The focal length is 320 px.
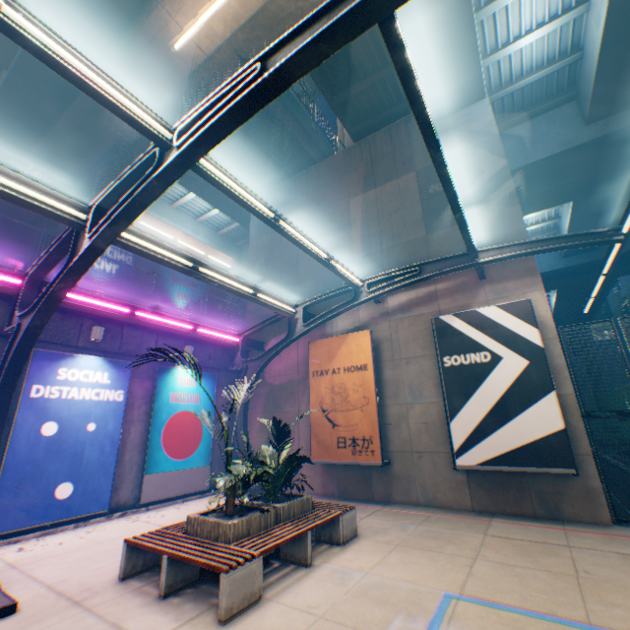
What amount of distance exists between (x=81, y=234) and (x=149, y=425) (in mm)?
6729

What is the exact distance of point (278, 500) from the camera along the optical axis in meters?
7.05

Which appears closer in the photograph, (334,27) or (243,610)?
(334,27)

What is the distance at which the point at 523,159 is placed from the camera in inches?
556

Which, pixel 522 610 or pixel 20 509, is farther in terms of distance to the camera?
pixel 20 509

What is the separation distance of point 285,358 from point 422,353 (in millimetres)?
5960

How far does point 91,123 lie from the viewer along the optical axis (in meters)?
10.8

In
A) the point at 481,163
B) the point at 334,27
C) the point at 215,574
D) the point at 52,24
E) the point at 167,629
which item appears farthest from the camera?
the point at 481,163

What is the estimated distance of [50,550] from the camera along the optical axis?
22.5 feet

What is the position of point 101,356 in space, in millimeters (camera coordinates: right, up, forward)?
(-6644, -1304, 9820)

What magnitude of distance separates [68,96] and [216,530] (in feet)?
45.3

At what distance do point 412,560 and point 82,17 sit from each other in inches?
611

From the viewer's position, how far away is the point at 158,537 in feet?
18.2

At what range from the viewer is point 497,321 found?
29.5ft

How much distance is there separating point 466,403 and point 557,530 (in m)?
3.21

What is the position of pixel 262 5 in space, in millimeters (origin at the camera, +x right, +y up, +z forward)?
(-1323, 7778, 7914)

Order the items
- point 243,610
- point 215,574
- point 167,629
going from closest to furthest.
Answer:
point 167,629 → point 243,610 → point 215,574

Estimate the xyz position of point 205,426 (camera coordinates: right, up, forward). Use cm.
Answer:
(-430, -438, 1234)

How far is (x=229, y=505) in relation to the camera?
6.02 metres

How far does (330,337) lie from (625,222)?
856 cm

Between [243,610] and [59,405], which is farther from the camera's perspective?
[59,405]

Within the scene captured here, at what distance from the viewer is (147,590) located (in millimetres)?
5039

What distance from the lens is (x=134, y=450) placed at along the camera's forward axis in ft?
33.3
